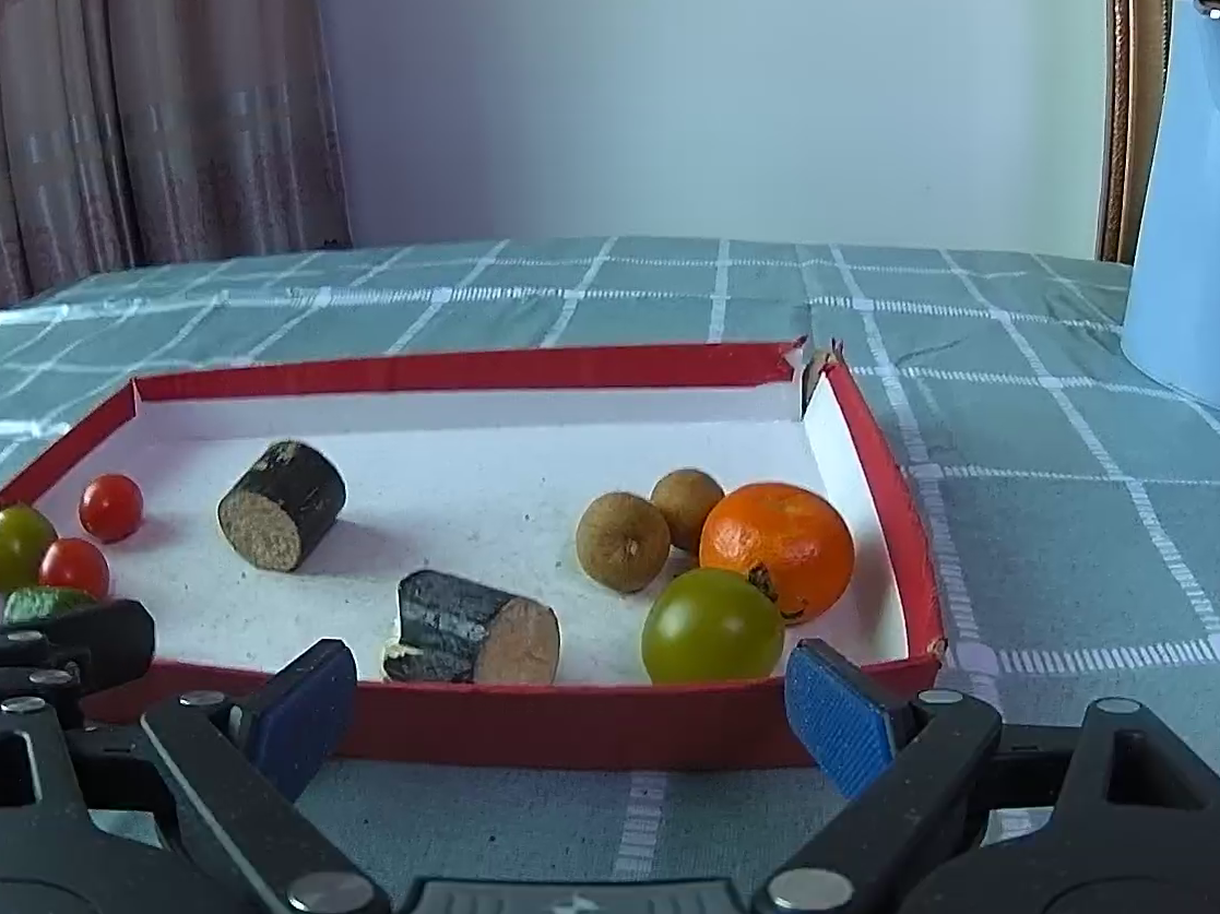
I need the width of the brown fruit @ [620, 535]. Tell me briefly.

The brown fruit @ [620, 535]: about 0.030 meters.

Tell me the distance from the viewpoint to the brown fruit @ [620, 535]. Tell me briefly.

0.250 meters.

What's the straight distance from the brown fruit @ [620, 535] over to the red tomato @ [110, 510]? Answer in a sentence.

It comes to 0.198 meters.

